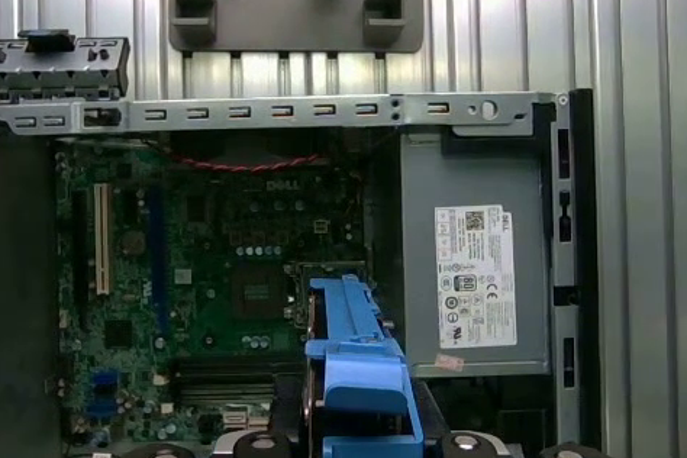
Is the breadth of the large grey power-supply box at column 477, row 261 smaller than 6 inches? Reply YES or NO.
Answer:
YES
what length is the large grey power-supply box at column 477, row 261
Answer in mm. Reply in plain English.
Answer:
The maximum extent of the large grey power-supply box at column 477, row 261 is roughly 119 millimeters.
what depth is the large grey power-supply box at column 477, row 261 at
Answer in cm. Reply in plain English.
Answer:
The camera sees the large grey power-supply box at column 477, row 261 at a depth of 31.4 centimeters.
